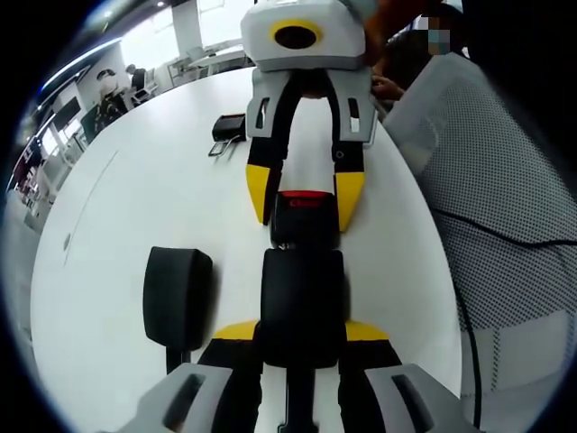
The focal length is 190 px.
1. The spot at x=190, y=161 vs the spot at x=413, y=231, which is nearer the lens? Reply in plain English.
Between the spot at x=190, y=161 and the spot at x=413, y=231, the lens is nearest to the spot at x=413, y=231.
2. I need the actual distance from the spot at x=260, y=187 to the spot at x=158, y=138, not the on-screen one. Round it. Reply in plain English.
The 3D distance between the spot at x=260, y=187 and the spot at x=158, y=138 comes to 29 cm.
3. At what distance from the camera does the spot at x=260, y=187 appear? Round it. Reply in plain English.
From the viewpoint of this photo, the spot at x=260, y=187 is 14 cm away.
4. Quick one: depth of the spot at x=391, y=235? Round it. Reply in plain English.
Seen from the camera, the spot at x=391, y=235 lies at a depth of 15 cm.
